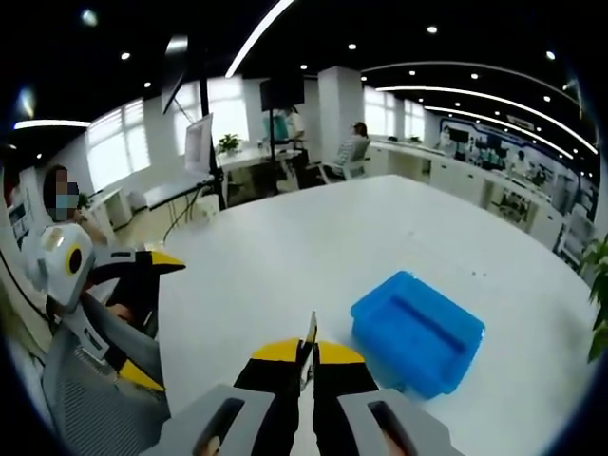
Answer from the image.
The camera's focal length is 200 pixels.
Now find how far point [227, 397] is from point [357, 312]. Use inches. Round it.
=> Around 8 in
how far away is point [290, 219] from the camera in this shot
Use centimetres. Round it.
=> Around 57 cm
